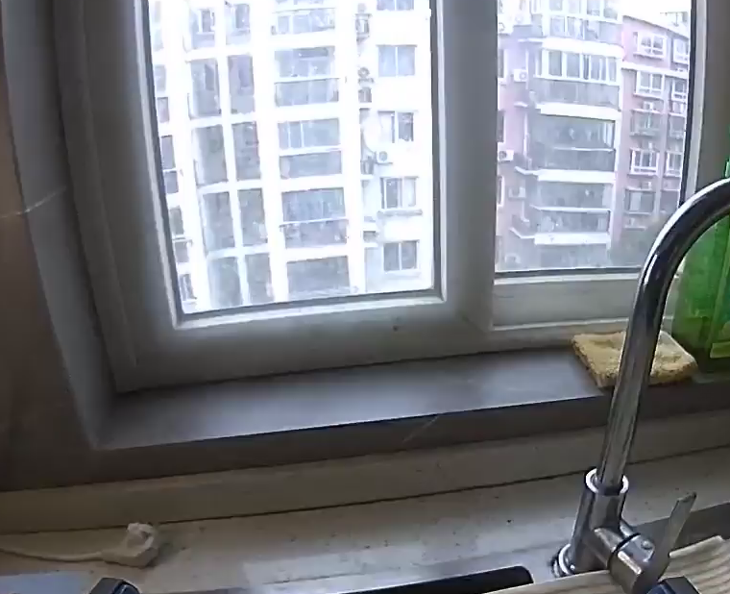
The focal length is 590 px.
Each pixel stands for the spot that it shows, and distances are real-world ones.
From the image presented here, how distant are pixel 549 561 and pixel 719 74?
604 mm

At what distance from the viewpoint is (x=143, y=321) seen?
1.945 ft

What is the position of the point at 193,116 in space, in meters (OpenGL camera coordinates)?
(-0.169, 0.184, -0.555)

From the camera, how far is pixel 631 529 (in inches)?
15.61

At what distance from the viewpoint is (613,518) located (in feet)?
1.330

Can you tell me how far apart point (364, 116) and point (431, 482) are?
370mm

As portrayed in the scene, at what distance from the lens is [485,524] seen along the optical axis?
20.13 inches

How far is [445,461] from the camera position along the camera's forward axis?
0.543 metres

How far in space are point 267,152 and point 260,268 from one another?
0.407 ft

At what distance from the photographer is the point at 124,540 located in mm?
495

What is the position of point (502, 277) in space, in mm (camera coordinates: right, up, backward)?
(161, 26, -684)

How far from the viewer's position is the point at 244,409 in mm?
561

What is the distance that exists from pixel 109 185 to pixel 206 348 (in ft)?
0.655

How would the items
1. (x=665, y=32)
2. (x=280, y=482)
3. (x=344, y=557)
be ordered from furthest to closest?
(x=665, y=32)
(x=280, y=482)
(x=344, y=557)

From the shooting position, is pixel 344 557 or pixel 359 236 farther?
pixel 359 236

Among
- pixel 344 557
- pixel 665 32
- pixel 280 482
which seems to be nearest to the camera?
pixel 344 557

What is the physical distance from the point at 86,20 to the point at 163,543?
1.654 ft

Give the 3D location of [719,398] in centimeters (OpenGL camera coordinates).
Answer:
(40.2, -10.0, -57.6)

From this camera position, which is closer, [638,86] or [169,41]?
[169,41]

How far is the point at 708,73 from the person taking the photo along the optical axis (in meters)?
0.604

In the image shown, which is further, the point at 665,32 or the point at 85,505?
the point at 665,32

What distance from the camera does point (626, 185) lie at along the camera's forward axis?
67.1cm

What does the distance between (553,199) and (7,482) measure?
675 mm
